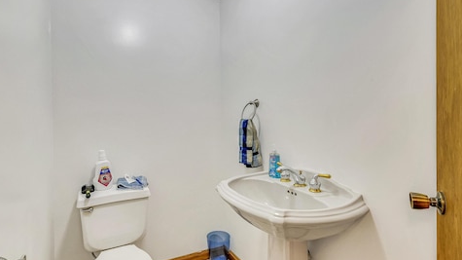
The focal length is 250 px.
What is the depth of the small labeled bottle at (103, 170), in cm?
174.7
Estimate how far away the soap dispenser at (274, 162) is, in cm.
156.1
